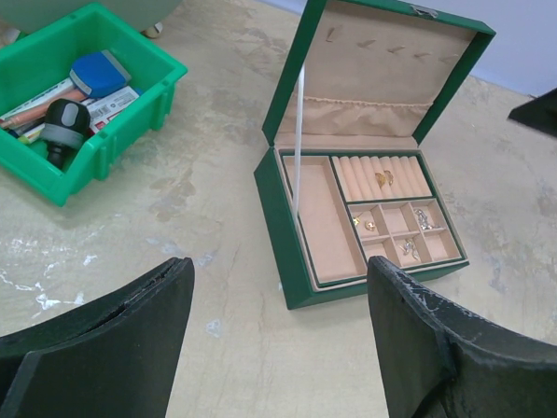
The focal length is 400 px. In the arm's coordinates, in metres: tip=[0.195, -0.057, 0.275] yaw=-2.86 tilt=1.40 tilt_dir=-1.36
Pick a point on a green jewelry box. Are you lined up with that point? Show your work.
Green jewelry box: at (385, 53)
Going straight down, the gripper lands at: (171, 369)
Error right in the image: about 0.147 m
Error up in the image: about 0.301 m
Image right, in the arm's axes = (cos(yaw), sin(yaw)) = (cos(-2.86), sin(-2.86)) = (-0.961, -0.278)
Image up, in the arm's axes = (-sin(yaw), cos(yaw)) = (0.278, -0.961)
Move = error right * image right + error up * image up = 0.147 * (-0.961, -0.278) + 0.301 * (0.278, -0.961) = (-0.058, -0.330) m
New position = tip + move = (0.195, -0.057) + (-0.058, -0.330) = (0.137, -0.387) m
Length of the move = sqrt((-0.058)^2 + (-0.330)^2) = 0.335 m
Lined up (within 0.02 m)? 0.335 >= 0.02, so no
